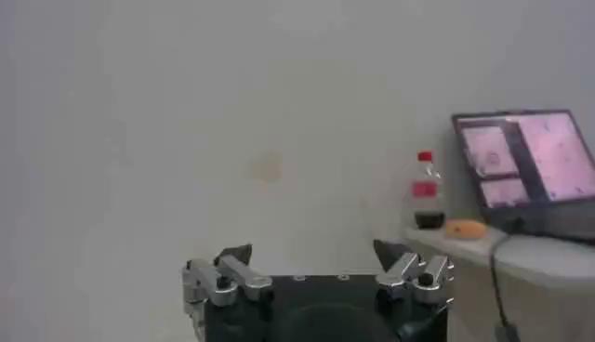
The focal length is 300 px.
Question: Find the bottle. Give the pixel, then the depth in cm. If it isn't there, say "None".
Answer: [425, 191], 64.9 centimetres

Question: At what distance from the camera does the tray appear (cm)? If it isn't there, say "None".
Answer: None

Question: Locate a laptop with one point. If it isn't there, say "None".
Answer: [530, 158]

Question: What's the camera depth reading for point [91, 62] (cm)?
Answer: 56.8 centimetres

